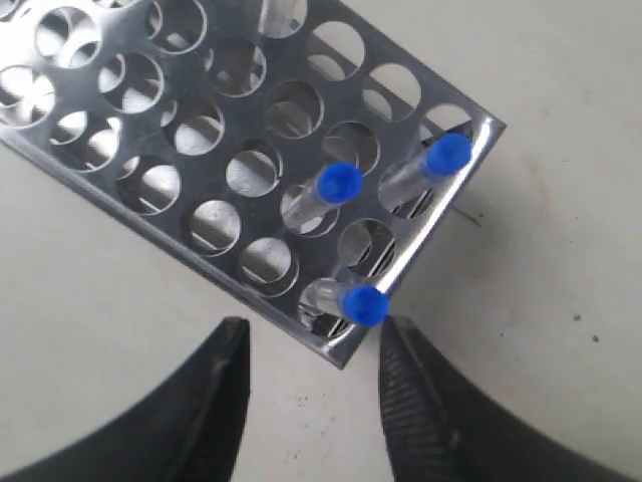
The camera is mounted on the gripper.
(1) How far back from the lens is the point at (x=175, y=358)? Use inches. Return JSON.
Solution: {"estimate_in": 10.2}
(2) Give the depth of the point at (x=265, y=82) relative to the camera. Use inches. Return JSON.
Solution: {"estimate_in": 7.1}
(3) From the camera, how far is the point at (x=25, y=442)? Use inches. Return JSON.
Solution: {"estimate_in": 9.9}
(4) what depth is the point at (x=456, y=353) at
Use inches. Return JSON.
Solution: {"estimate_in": 10.8}
(5) At what distance from the camera does the point at (x=268, y=217) appear? Use inches. Return JSON.
Solution: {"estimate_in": 7.0}
